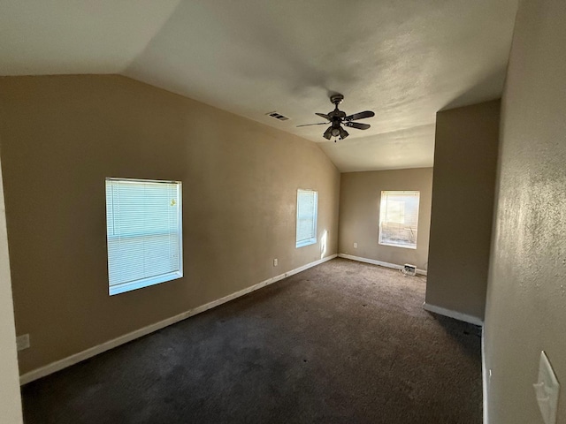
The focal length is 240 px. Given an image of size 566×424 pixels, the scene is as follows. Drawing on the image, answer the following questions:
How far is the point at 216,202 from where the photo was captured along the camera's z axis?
334 cm

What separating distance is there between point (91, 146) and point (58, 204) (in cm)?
59

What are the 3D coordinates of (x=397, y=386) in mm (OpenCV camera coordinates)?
(954, 1454, 2008)

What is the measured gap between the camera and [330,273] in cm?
500

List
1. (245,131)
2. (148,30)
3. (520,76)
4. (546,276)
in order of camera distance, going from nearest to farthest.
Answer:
(546,276), (520,76), (148,30), (245,131)

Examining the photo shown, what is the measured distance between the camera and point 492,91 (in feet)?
8.80

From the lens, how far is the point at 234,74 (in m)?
2.39

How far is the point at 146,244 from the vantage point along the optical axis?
9.05ft

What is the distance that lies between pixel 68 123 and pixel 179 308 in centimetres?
224

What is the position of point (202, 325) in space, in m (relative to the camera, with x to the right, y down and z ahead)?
(-0.96, 1.36, 2.88)

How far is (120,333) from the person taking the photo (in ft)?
8.19

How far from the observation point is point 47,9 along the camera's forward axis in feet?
4.31

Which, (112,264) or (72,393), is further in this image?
(112,264)

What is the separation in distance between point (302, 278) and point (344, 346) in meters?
2.11

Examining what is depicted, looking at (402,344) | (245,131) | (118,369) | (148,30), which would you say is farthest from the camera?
(245,131)

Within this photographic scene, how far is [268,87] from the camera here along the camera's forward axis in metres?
2.64

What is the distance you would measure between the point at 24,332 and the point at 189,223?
1.66 metres

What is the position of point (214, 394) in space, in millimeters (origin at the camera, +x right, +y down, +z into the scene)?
(-538, 1435, 1895)

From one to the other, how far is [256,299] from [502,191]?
122 inches

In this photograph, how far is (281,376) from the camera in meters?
2.09

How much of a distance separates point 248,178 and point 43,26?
8.34ft

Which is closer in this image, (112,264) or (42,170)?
(42,170)

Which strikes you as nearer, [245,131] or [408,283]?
[245,131]
